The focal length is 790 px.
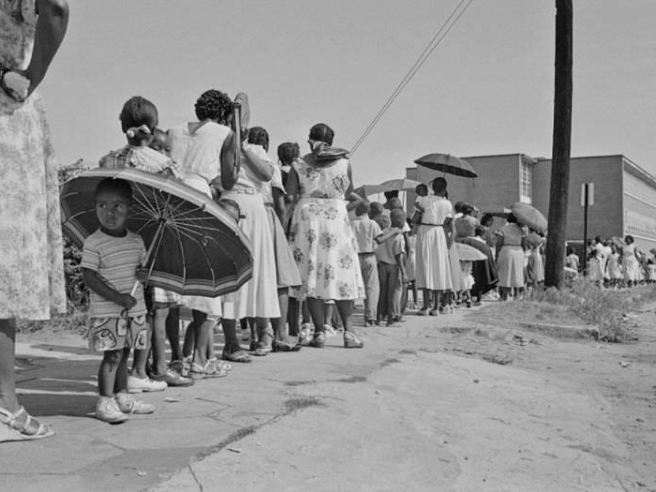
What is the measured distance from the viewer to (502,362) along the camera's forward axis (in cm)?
761

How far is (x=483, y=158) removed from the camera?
5903 centimetres

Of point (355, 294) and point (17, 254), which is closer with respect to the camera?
point (17, 254)

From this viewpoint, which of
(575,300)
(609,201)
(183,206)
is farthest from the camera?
(609,201)

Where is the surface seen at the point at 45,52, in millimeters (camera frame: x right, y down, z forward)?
(-1157, -791, 3232)

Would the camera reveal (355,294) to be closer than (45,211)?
No

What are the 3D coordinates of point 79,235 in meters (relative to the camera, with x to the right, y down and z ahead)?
(-1.37, -0.06, 4.34)

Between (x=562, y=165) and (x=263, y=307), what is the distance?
10875 millimetres

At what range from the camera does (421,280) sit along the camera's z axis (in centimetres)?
1133

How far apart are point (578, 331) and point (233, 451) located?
27.0 ft

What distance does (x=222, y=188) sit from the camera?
5.71m

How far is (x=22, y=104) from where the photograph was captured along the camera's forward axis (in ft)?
11.0

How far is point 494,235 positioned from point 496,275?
5.93 feet

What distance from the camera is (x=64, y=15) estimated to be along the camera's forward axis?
321cm

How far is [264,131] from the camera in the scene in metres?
6.66

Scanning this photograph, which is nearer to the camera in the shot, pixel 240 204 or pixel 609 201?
pixel 240 204

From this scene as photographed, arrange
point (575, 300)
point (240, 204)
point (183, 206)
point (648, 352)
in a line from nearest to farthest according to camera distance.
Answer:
point (183, 206) → point (240, 204) → point (648, 352) → point (575, 300)

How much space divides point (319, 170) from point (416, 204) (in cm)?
449

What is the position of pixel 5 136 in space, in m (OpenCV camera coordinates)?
(-1.35, -0.46, 3.30)

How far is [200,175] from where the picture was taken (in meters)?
5.28

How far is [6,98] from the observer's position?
10.8 ft

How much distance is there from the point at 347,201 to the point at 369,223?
2.48 meters

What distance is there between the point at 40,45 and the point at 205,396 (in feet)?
7.10
